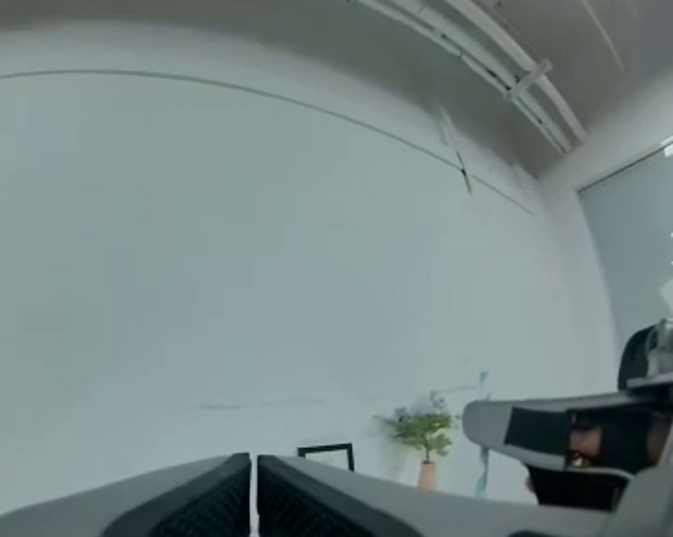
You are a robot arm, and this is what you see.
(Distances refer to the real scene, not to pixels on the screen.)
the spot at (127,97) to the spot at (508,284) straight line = 75.8 inches.
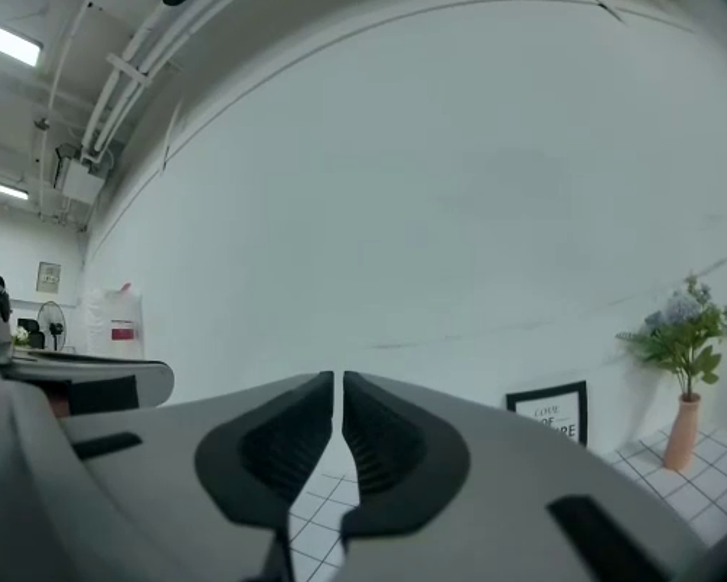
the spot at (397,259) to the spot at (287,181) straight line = 16.6 inches.
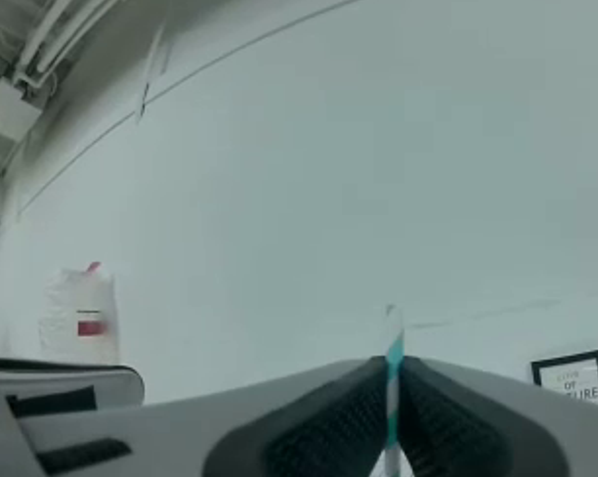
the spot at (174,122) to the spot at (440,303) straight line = 53.5 inches.
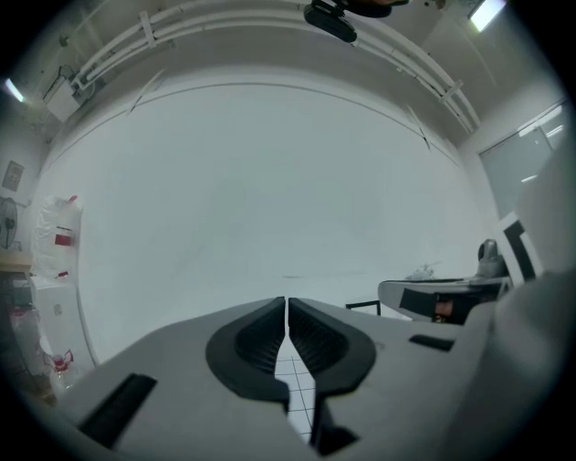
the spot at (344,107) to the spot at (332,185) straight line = 27.4 inches.
